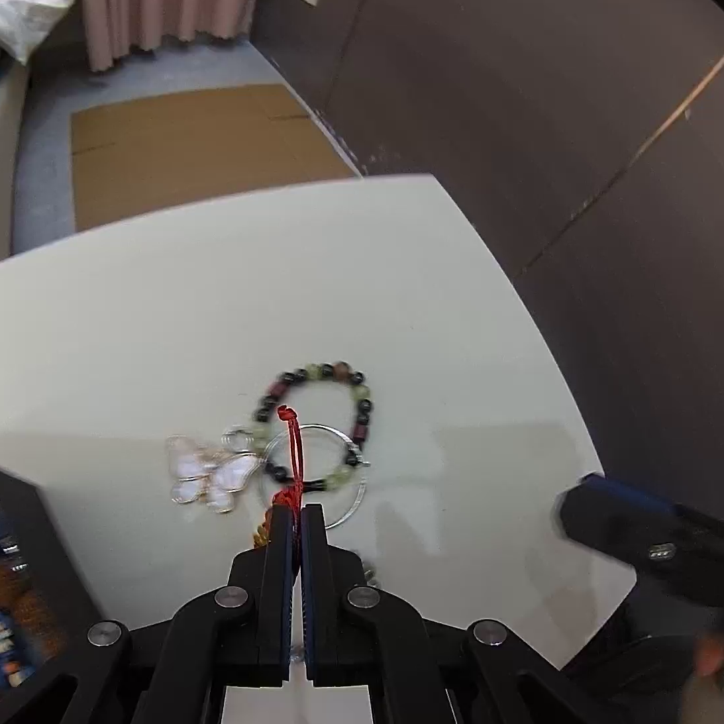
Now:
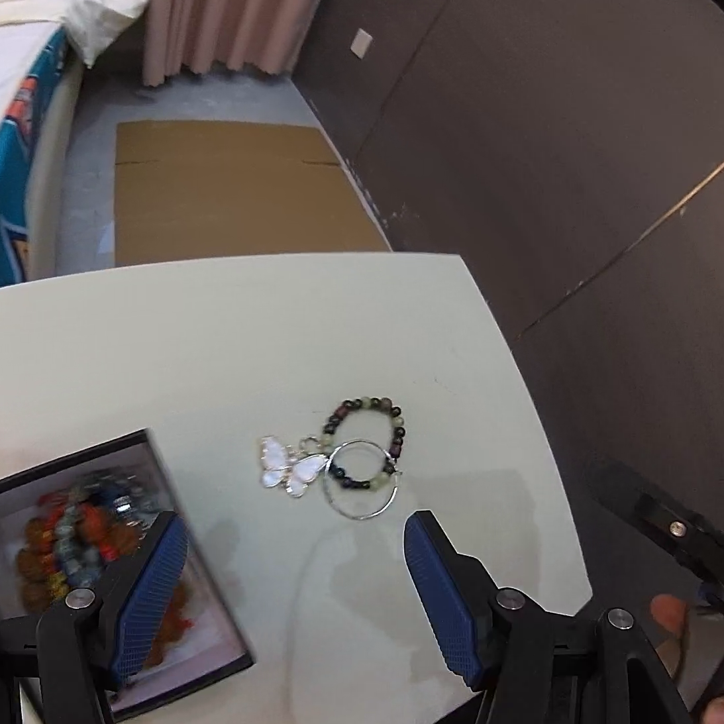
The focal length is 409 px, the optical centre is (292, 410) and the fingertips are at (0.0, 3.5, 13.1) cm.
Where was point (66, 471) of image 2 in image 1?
out of view
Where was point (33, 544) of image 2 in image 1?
out of view
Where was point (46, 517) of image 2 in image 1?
out of view
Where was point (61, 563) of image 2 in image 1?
out of view
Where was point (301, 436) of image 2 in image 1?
[225, 431]
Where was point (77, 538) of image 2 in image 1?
out of view
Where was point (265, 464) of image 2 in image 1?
[177, 474]
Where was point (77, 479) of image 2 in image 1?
out of view
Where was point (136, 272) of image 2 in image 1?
[36, 258]
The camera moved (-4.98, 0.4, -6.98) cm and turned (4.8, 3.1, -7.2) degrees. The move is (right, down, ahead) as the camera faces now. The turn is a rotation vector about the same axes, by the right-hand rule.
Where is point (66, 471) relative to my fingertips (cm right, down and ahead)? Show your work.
In image 1: out of view, so can't triangulate
Depth by eye: about 16.4 cm
Right of the camera: about -10.3 cm
Down from the camera: about 2.8 cm
From the fingertips = (right, down, depth) - fingertips = (-10.3, 2.8, 16.4) - (0.0, 3.5, 13.1) = (-10.3, -0.7, 3.3) cm
Between the fingers? no
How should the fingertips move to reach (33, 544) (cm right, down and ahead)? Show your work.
In image 1: out of view, so can't triangulate
Depth by eye: about 16.8 cm
Right of the camera: about -13.1 cm
Down from the camera: about 6.7 cm
From the fingertips = (right, down, depth) - fingertips = (-13.1, 6.7, 16.8) - (0.0, 3.5, 13.1) = (-13.1, 3.2, 3.7) cm
Between the fingers? no
